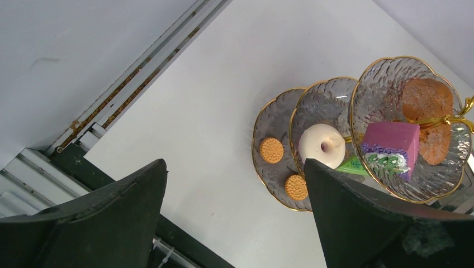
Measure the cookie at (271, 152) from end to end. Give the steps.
Real size ≈ 4.8 cm
Endpoints: (271, 138), (271, 163)
Apparent size = 163 - 138 = 25 px
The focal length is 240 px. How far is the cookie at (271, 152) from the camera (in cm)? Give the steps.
Distance from the camera = focal length * real size / apparent size = 240 * 4.8 / 25 = 46.1 cm
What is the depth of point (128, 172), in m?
0.404
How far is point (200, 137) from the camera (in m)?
0.443
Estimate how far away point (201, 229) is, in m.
0.415
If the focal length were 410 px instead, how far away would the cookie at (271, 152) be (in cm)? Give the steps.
Distance from the camera = focal length * real size / apparent size = 410 * 4.8 / 25 = 78.7 cm
